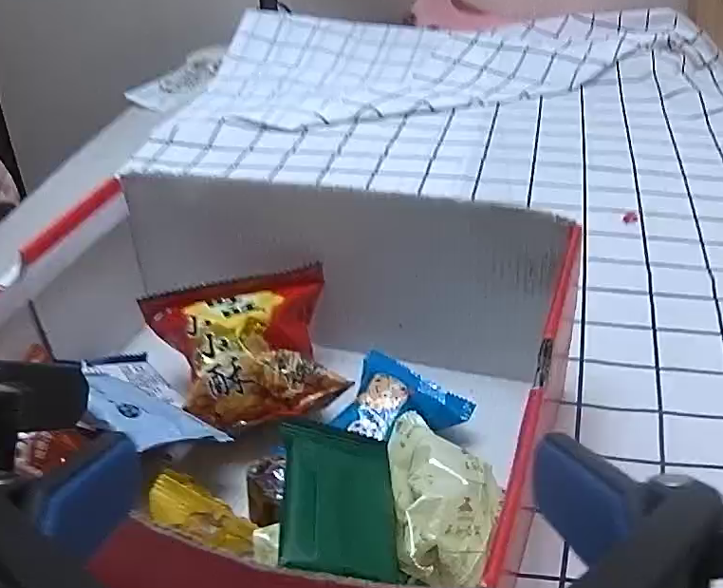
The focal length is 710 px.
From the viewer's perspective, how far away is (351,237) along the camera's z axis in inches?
15.26

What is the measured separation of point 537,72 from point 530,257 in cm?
53.6

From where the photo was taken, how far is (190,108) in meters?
0.819

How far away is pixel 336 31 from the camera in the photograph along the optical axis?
0.914 meters

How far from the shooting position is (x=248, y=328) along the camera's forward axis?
360 mm

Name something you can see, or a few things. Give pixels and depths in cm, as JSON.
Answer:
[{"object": "green packet", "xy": [333, 504], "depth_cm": 28.1}, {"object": "red-orange chip bag", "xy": [240, 352], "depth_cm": 34.7}, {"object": "pale yellow-green packet", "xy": [440, 508], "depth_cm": 26.6}]

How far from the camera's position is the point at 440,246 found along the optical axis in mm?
370

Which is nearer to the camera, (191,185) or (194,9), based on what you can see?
(191,185)

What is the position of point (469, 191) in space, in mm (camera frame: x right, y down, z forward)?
(92, -87, 597)

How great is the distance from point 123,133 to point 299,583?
2.308 feet

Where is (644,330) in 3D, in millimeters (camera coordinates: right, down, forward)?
(181, 24, 426)

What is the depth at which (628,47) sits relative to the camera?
78.1 centimetres

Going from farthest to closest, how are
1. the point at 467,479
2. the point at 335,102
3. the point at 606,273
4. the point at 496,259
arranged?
the point at 335,102
the point at 606,273
the point at 496,259
the point at 467,479

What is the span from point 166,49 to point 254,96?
41.3 centimetres

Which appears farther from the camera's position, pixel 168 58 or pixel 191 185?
pixel 168 58

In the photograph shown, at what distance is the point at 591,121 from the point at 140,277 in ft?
1.623

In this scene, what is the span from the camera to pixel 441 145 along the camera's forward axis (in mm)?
677

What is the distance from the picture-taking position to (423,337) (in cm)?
40.5
